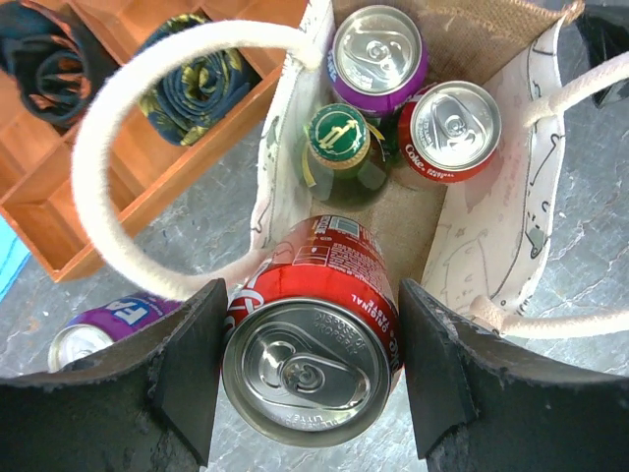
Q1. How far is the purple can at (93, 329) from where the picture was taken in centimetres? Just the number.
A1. 26.5

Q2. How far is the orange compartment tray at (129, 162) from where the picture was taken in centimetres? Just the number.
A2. 36.9

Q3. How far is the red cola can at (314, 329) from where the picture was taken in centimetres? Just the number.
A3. 11.7

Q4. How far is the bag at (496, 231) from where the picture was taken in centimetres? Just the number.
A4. 25.3

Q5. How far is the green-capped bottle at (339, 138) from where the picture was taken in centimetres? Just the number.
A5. 16.6

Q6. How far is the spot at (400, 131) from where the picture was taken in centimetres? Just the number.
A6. 24.3

